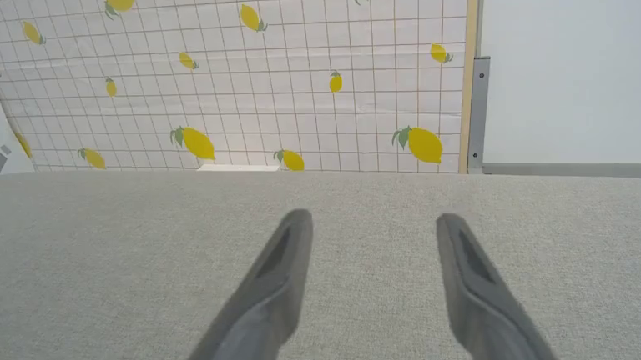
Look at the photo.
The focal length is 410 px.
Check which of pixel (598, 337) and pixel (252, 106) is farther from the camera.
pixel (252, 106)
Work out how far pixel (637, 305) is from the camera's viewpoint. Report lengths in millimeters. Number only.
251
Figure out whether pixel (635, 4) or pixel (38, 55) is nearer the camera.
pixel (635, 4)
Guess how far pixel (631, 242) is from the lens. Report lengths in millimeters. Number only.
309
Between pixel (252, 106) and pixel (631, 242), what's the distance? Report lengths in millimeters. Number only.
854
What distance separates pixel (497, 133) from the camera? Report lengths in millimeters. Number only.
1043
